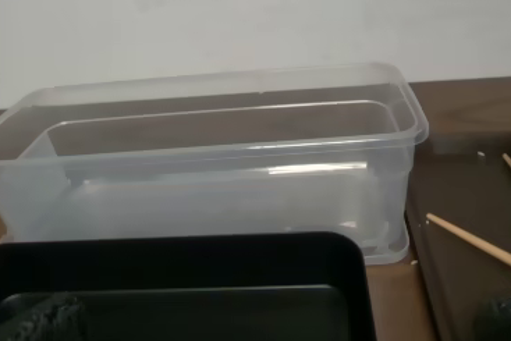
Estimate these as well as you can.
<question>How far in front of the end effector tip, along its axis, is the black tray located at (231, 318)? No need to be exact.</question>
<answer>roughly 0.15 m</answer>
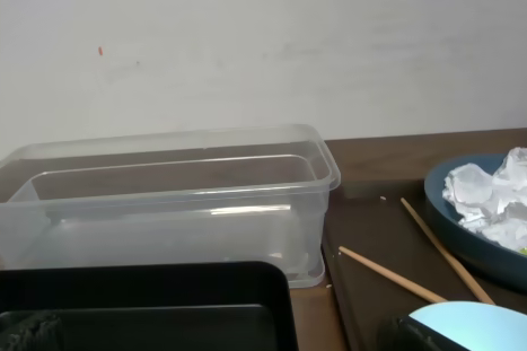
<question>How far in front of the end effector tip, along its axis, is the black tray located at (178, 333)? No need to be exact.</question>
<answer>roughly 0.15 m</answer>
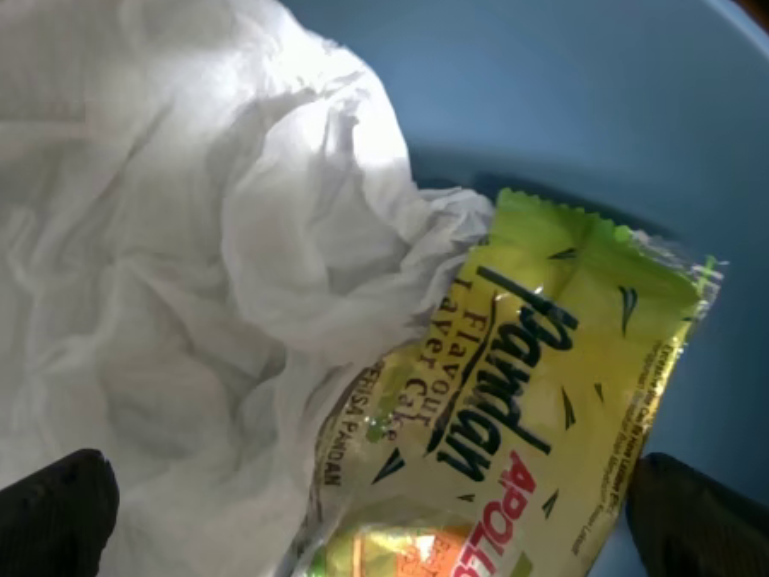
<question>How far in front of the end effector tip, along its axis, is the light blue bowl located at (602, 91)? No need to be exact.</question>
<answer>roughly 0.03 m</answer>
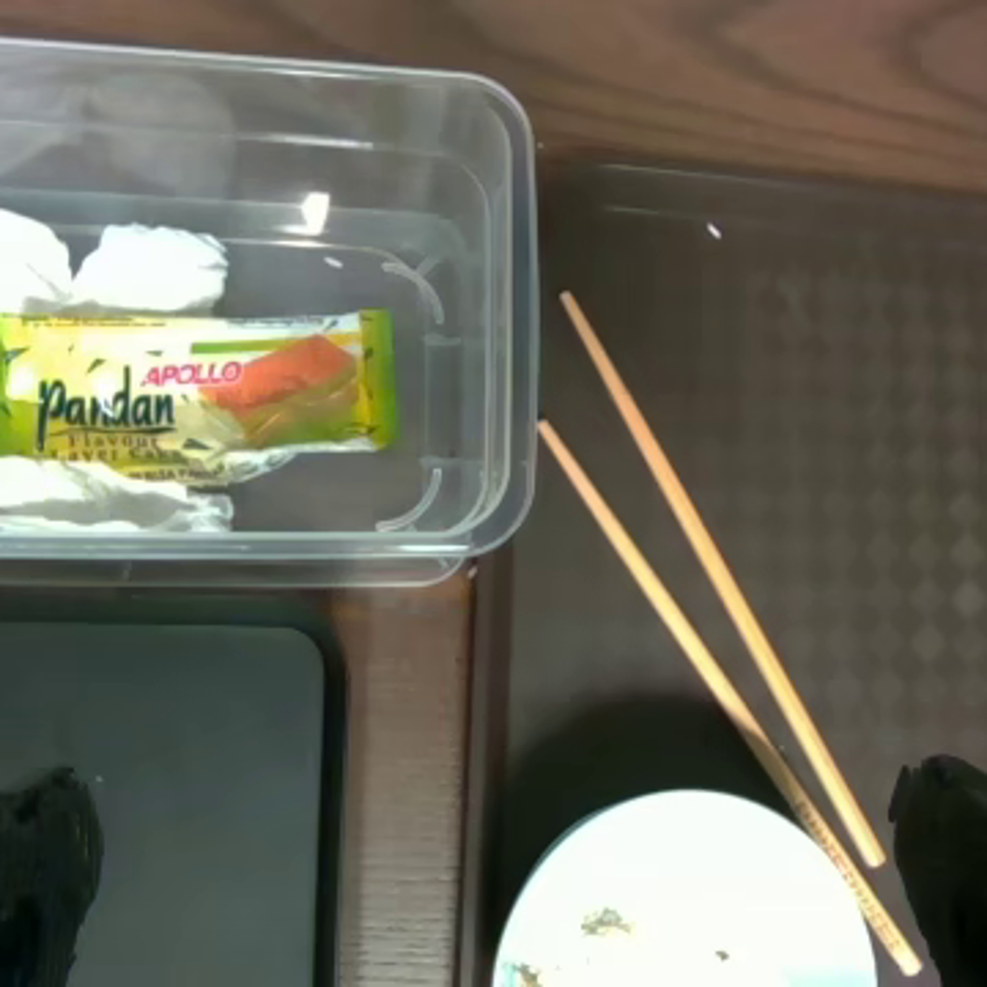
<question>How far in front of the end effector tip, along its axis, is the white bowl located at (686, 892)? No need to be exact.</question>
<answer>roughly 0.14 m</answer>
